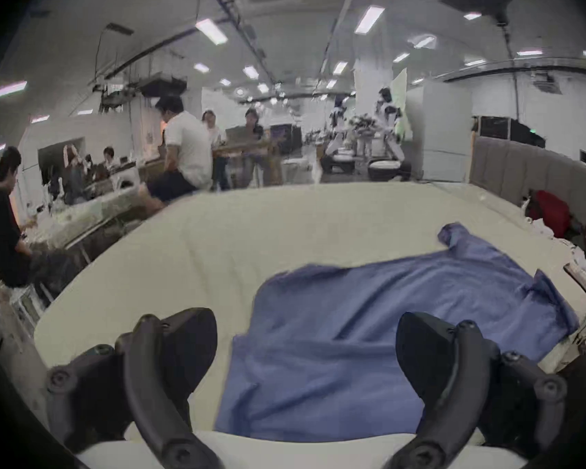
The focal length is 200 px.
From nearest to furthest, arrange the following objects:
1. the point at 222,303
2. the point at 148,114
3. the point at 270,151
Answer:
the point at 222,303, the point at 270,151, the point at 148,114

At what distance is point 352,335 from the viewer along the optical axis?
0.853 feet

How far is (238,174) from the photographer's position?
2584mm

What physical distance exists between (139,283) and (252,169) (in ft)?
7.640

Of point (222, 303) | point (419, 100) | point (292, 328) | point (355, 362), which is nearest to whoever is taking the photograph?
point (355, 362)

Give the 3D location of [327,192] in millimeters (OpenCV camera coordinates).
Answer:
(168, -209, 940)

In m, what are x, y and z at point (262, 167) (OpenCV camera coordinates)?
(-0.407, -0.883, 2.477)

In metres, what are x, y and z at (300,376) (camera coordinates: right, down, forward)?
(0.007, 0.190, 0.219)

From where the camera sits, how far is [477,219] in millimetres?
529

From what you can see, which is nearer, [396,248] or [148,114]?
[396,248]

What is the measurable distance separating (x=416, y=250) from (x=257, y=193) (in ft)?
2.704

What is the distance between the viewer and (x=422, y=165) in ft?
8.582

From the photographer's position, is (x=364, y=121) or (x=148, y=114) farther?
(x=148, y=114)

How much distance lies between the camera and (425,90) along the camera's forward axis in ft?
6.580

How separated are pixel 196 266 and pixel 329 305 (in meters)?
0.345

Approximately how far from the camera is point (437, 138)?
7.590 feet

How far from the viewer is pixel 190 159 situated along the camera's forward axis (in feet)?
4.316

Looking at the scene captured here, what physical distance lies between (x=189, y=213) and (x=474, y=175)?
175.2cm

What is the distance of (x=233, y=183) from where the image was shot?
2.635 meters

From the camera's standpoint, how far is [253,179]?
2.597m

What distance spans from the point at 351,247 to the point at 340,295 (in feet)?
0.588

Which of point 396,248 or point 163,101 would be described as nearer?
point 396,248

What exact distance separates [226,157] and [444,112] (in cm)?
347.7
